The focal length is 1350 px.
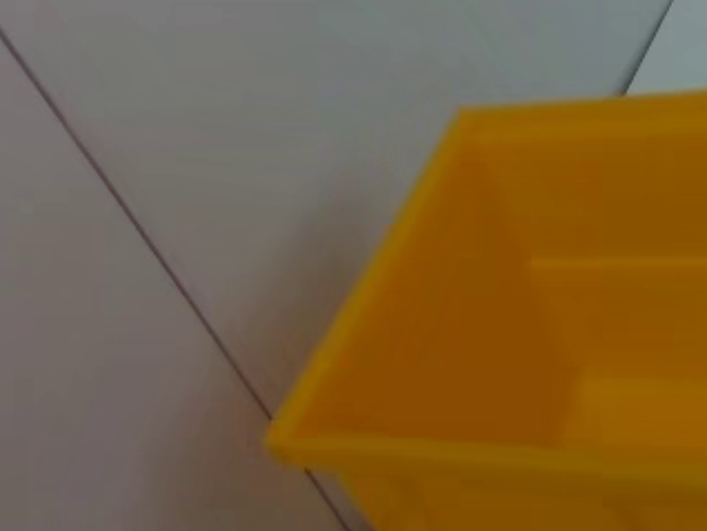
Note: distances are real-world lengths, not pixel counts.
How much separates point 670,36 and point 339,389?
343 millimetres

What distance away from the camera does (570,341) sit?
468mm

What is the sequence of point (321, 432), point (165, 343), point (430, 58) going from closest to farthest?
point (321, 432) → point (165, 343) → point (430, 58)

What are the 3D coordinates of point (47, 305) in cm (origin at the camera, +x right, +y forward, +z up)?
(-8.0, 36.5, -1.0)

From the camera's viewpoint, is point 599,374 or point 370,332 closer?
point 370,332

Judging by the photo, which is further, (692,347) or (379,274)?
(692,347)

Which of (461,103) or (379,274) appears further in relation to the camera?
(461,103)

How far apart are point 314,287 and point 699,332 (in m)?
0.13

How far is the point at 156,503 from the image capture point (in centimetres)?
39.9

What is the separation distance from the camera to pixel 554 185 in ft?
1.38

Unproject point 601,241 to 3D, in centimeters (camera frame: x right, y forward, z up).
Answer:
(7.9, 42.8, 0.8)

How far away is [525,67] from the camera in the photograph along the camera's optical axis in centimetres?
55.4

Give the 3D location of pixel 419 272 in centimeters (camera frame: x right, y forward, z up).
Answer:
(1.9, 39.7, -0.2)

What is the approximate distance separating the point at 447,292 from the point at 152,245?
88 mm

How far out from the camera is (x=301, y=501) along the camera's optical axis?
449 mm

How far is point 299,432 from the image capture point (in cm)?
35.1

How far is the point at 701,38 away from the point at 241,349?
310 mm

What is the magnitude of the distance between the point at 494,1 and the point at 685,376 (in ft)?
0.56

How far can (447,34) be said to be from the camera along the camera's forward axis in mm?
507

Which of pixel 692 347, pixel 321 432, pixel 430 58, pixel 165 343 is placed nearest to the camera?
pixel 321 432

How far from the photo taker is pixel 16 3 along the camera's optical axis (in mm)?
352

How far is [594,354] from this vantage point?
0.47 meters

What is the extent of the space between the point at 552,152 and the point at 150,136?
0.12 m
